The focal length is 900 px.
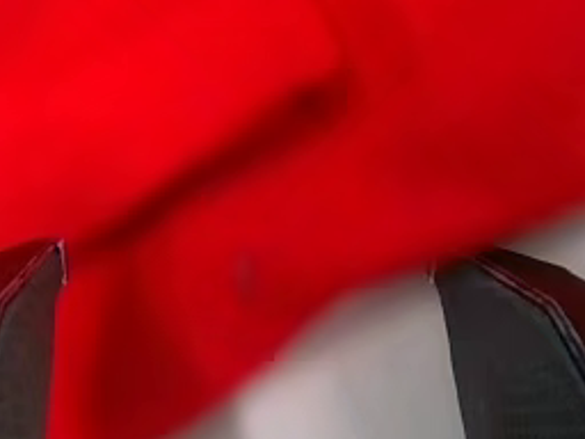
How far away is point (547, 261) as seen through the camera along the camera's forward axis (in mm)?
83

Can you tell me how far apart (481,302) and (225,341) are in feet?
0.102

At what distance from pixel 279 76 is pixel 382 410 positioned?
0.040m

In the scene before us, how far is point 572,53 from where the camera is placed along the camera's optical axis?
86 mm

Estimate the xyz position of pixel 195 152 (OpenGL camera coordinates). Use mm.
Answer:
(-11, 8, -101)

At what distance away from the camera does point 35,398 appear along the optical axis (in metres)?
0.082

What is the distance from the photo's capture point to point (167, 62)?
0.104 meters

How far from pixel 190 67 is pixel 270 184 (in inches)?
0.66

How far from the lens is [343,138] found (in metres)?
0.097

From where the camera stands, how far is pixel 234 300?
0.100 meters

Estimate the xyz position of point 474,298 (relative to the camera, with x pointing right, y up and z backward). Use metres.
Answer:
(0.016, -0.007, -0.084)

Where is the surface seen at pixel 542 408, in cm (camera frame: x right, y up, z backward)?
(2.0, -1.5, -7.4)

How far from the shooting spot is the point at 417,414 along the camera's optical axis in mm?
105

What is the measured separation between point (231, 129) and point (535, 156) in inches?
1.30

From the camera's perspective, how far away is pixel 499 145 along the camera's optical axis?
3.44 inches

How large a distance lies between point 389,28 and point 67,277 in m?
0.048

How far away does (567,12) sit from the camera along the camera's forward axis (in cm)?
8.7

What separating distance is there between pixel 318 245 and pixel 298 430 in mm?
28
